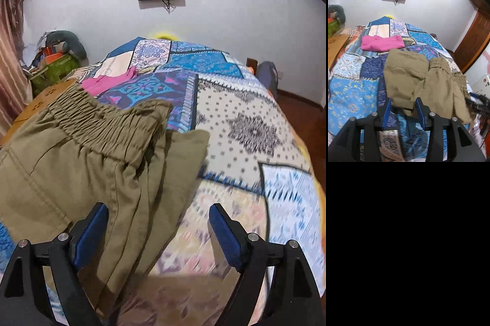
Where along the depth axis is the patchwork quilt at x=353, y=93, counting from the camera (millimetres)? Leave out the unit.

192

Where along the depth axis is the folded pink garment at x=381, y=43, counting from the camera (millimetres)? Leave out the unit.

400

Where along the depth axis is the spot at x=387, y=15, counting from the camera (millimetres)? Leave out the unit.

987

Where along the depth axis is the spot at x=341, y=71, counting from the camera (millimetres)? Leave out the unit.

202

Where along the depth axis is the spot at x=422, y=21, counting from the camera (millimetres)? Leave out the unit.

1226

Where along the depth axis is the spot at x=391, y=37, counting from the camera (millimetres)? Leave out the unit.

471

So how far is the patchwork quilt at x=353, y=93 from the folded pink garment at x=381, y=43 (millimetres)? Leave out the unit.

337

